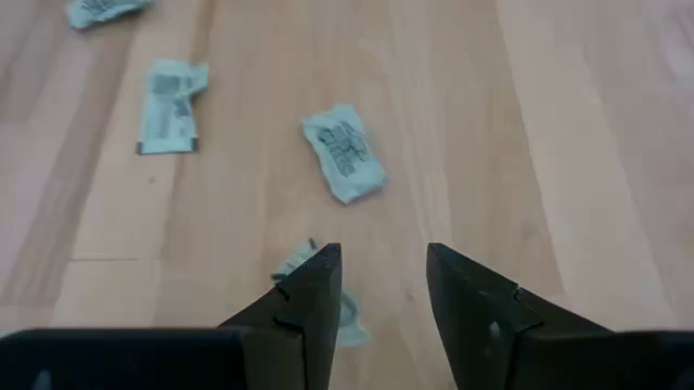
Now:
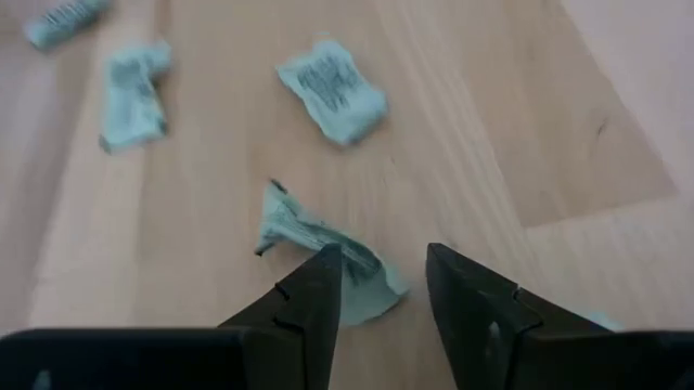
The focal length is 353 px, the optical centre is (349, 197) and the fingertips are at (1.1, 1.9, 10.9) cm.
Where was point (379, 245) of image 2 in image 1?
[358, 293]
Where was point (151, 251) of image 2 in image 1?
[175, 255]
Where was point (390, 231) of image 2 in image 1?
[369, 282]
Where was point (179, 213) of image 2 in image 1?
[203, 227]
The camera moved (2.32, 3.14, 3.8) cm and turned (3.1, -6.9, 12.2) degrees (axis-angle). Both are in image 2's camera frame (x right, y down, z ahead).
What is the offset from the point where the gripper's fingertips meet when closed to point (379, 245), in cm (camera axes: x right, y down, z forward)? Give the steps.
Same point in image 1: (358, 293)
Lens distortion: small
Without the rotation = (358, 293) rotated by (-3.1, 6.9, -12.2) degrees = (424, 306)
Parallax in y = 306 − 245 = 61 px
Pixels from centre = 306 − 197 = 109 px
Depth = (focal length × move down − pixels from centre × move ahead) / parallax = (353 × 3.14 − 109 × 3.8) / 61 = (1108.42 − 414.2) / 61 = 694.22 / 61 = 11.4 cm
Right of the camera = (x − centre x) × depth / focal length = (379 − 349) × 11.4 / 353 = 1.0 cm
Down from the camera = (y − centre y) × depth / focal length = (245 − 197) × 11.4 / 353 = 1.6 cm
From the fingertips = (right, down, depth) − fingertips = (1.0, 1.6, 11.4) − (1.1, 1.9, 10.9) = (-0.1, -0.3, 0.5) cm
Between the fingers? maybe
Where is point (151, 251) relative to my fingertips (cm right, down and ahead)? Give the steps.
Same point in image 1: (175, 255)
Lens distortion: small
Without the rotation = (175, 255) rotated by (-3.1, 6.9, -12.2) degrees = (240, 301)
Parallax in x = 240 − 151 = 89 px
Pixels from centre = 240 − 349 = -109 px
Depth = (focal length × move right − pixels from centre × move ahead) / parallax = (353 × 2.32 − (-109) × 3.8) / 89 = (818.96 − (-414.2)) / 89 = 1233.16 / 89 = 13.9 cm
Right of the camera = (x − centre x) × depth / focal length = (151 − 349) × 13.9 / 353 = -7.8 cm
Down from the camera = (y − centre y) × depth / focal length = (251 − 197) × 13.9 / 353 = 2.1 cm
From the fingertips = (right, down, depth) − fingertips = (-7.8, 2.1, 13.9) − (1.1, 1.9, 10.9) = (-8.9, 0.2, 3.0) cm
Between the fingers? no
